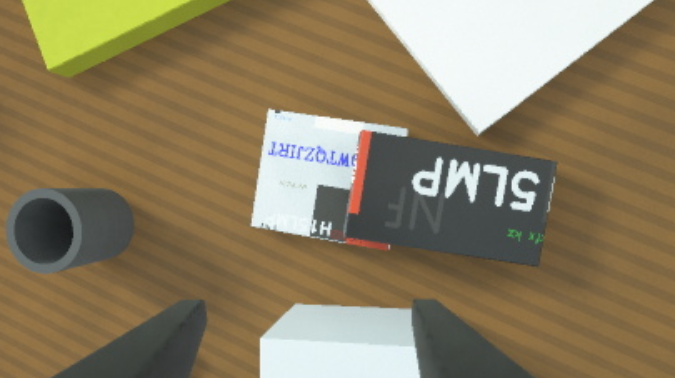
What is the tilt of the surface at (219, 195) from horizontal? roughly 0°
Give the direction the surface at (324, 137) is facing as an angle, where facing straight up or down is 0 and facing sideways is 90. roughly 0°
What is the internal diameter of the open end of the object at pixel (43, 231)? roughly 2.7 cm
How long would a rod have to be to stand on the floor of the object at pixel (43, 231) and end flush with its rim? roughly 3.3 cm
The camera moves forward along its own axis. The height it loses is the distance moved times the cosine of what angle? roughly 9°
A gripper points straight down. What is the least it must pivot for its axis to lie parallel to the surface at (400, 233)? roughly 79°
